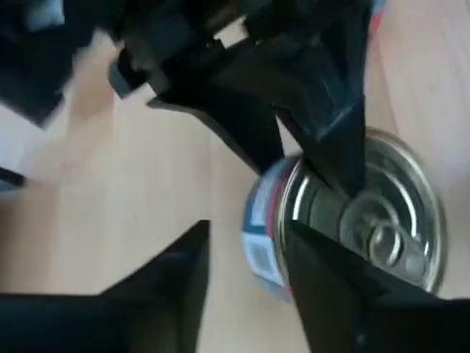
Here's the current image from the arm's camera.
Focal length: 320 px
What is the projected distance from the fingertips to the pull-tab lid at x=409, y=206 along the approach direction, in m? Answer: 0.029
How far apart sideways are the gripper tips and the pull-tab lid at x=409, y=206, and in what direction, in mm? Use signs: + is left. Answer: -73
